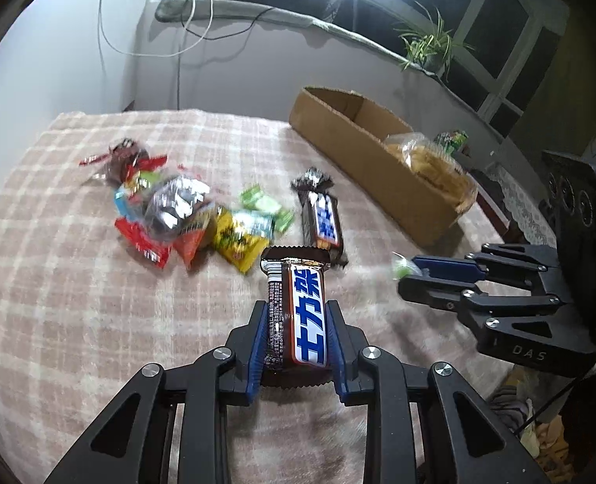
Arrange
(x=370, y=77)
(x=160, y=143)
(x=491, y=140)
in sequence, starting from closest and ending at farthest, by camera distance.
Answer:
(x=160, y=143)
(x=370, y=77)
(x=491, y=140)

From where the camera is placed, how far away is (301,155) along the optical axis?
0.272 m

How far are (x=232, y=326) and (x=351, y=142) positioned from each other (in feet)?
0.717

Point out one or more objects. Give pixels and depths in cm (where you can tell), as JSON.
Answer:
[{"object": "chocolate bar", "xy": [301, 310], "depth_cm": 10.0}, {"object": "green sachets", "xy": [262, 205], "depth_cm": 19.4}, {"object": "checked tablecloth", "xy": [86, 299]}]

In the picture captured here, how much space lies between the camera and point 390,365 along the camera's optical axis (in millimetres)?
67

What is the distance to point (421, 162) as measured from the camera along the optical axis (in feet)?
0.661

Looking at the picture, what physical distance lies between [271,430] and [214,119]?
0.322 m

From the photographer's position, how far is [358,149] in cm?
24.2

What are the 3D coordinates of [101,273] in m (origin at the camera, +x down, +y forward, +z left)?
(0.019, 0.115, 0.126)

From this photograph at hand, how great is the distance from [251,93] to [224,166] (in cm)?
52.4

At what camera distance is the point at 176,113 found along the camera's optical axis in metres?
0.250

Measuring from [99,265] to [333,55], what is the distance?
727 mm

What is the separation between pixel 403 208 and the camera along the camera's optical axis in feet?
0.769

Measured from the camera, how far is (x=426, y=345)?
16.0 cm

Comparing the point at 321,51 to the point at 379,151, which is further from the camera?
the point at 321,51

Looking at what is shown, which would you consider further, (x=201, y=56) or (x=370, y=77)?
(x=370, y=77)

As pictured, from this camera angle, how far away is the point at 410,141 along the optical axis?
21.3cm

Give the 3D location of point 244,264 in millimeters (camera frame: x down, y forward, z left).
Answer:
(15, 152, 35)
